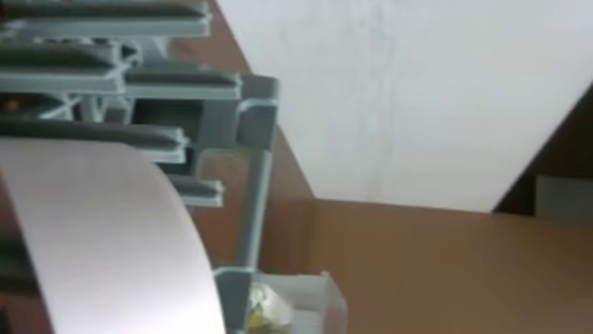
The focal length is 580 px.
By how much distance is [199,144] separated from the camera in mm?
318

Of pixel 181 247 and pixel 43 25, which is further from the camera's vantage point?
pixel 43 25

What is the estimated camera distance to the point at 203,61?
0.503 meters

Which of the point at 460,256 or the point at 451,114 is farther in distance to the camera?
the point at 460,256

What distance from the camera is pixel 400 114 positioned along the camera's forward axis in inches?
29.45

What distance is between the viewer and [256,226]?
299mm

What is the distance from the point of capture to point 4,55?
0.169m

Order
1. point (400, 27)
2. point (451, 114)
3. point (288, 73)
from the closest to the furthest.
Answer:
point (400, 27)
point (288, 73)
point (451, 114)

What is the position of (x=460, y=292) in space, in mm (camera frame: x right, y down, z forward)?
(317, 245, 1152)

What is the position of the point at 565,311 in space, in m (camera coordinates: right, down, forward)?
(0.498, 0.271, 1.115)

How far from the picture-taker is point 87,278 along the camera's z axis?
13.5 cm

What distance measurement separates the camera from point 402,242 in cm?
120.1

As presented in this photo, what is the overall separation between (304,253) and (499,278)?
1.243 ft

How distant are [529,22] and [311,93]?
26.6cm

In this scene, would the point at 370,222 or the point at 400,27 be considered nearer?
the point at 400,27

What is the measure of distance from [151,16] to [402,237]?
1035mm

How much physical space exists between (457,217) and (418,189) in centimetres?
16.6

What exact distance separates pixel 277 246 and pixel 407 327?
1.355 feet

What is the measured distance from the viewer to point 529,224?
3.844 feet

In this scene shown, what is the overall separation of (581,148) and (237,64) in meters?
0.796

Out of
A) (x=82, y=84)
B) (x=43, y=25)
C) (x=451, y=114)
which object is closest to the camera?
(x=82, y=84)

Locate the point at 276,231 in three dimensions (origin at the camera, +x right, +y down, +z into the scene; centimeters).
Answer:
(-3.2, 9.7, 85.8)

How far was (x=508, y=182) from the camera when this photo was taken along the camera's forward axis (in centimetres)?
97.3
